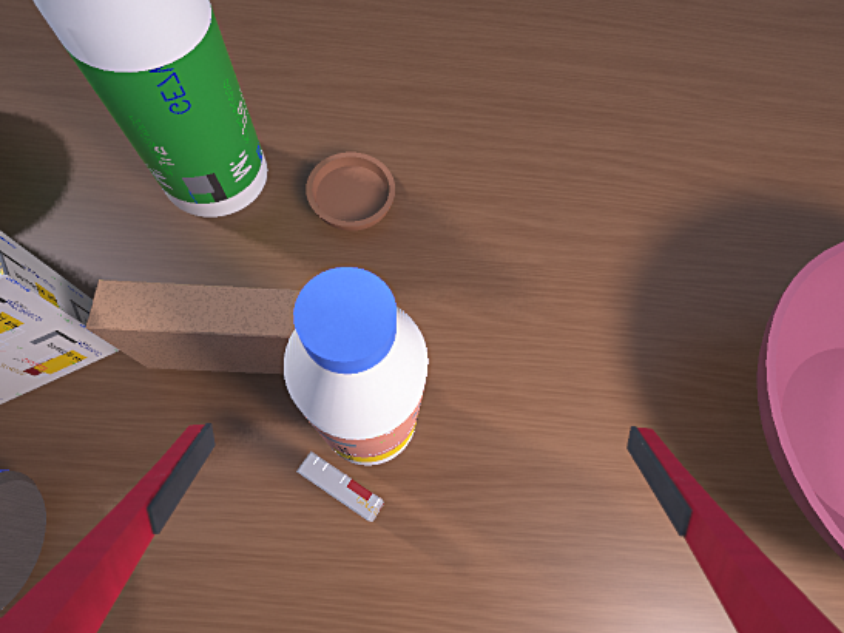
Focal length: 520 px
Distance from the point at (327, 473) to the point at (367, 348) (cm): 11.2
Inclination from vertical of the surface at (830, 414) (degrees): 90
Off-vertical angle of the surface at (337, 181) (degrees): 90
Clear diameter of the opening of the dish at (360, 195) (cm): 5.1
